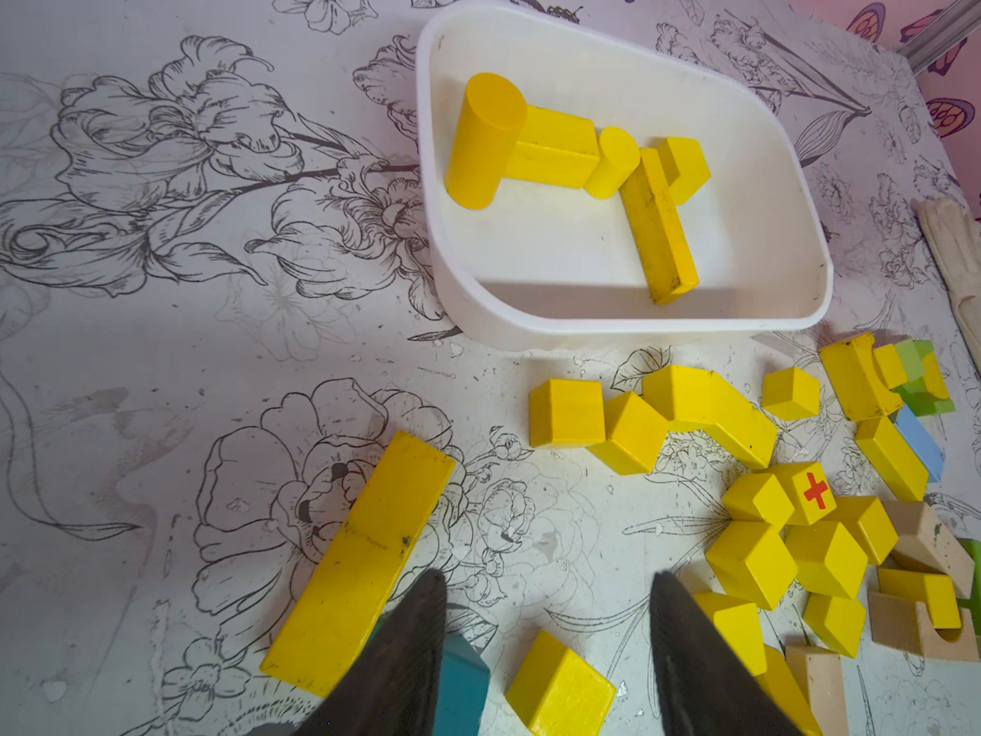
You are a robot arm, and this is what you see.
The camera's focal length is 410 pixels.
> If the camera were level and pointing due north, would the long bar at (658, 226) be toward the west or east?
East.
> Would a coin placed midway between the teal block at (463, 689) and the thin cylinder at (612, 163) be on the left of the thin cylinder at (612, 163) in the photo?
Yes.
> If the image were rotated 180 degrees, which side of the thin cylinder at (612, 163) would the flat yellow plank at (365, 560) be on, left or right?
Right.
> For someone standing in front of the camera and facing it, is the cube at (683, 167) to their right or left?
Left.
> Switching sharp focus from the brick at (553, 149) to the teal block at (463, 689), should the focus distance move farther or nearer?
Nearer.
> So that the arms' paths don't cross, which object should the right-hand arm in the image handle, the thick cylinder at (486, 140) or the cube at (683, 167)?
The cube.
